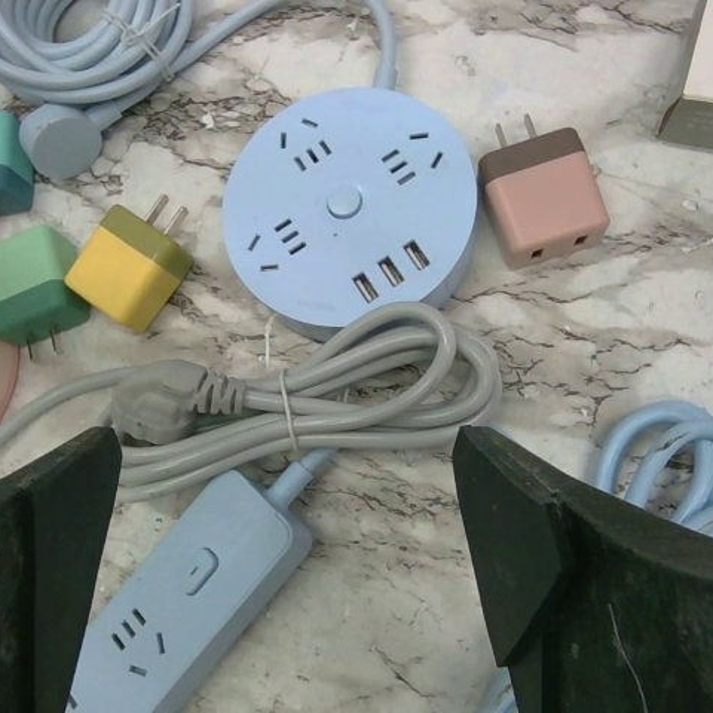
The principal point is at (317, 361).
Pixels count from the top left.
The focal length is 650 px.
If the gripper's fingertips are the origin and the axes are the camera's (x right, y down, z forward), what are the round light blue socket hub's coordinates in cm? [2.2, -9.0, 11.9]
